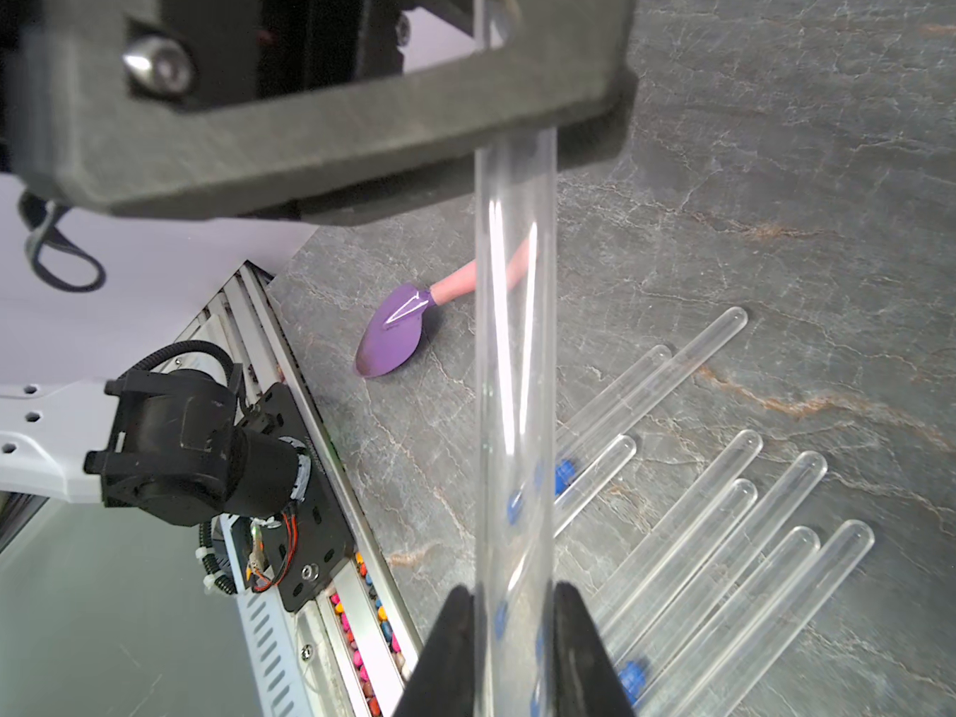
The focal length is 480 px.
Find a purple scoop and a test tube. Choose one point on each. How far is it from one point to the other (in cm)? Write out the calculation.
Purple scoop: pixel (388, 342), depth ≈ 41.1 cm
Test tube: pixel (713, 684), depth ≈ 23.6 cm
Gap in the image plane ≈ 26.0 cm
Depth gap = 41.1 − 23.6 = 17.5 cm
Straight-line distance = √(gap in the image plane² + depth gap²) = √(26.0² + 17.5²) = 31.3 cm
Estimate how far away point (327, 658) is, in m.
0.339
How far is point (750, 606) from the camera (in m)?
0.240
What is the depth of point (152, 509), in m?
0.304
